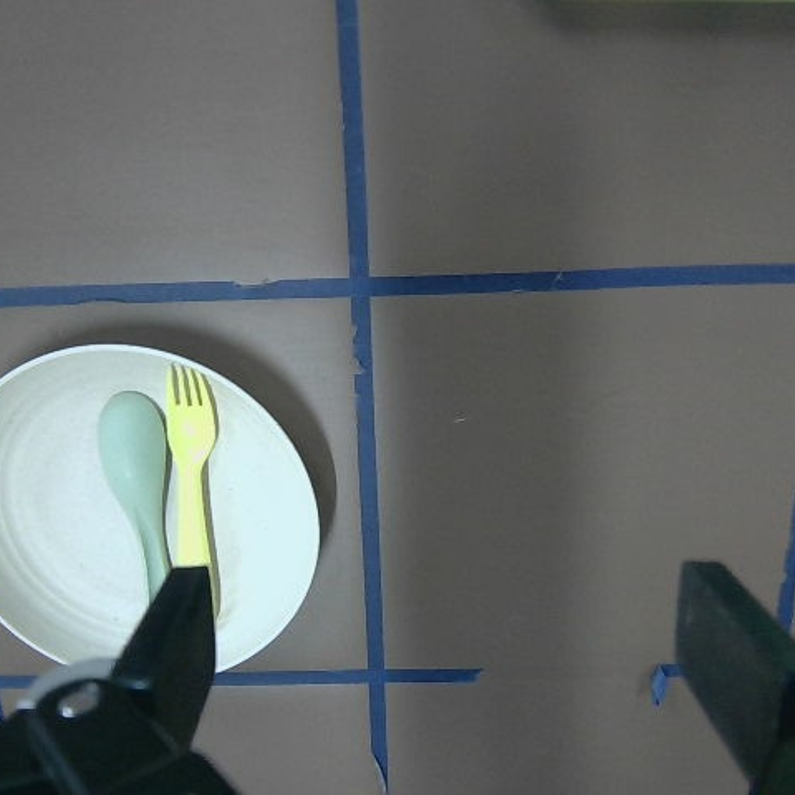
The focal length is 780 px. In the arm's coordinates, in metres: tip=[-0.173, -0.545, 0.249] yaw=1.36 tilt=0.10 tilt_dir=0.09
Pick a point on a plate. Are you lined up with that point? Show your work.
Plate: pixel (27, 499)
Where the gripper would land: (405, 326)
Offset right in the image: about -0.213 m
Offset up in the image: about -0.097 m
Image right, in the arm's axes = (cos(yaw), sin(yaw)) = (cos(1.36), sin(1.36)) = (0.209, 0.978)
Image up, in the arm's axes = (-sin(yaw), cos(yaw)) = (-0.978, 0.209)
Move = offset right * image right + offset up * image up = -0.213 * (0.209, 0.978) + (-0.097) * (-0.978, 0.209) = (0.050, -0.229) m
Goal = tip + move = (-0.173, -0.545) + (0.050, -0.229) = (-0.123, -0.774) m
Length of the move = sqrt(0.050^2 + (-0.229)^2) = 0.234 m
Lined up (within 0.02 m)? 0.234 >= 0.02, so no
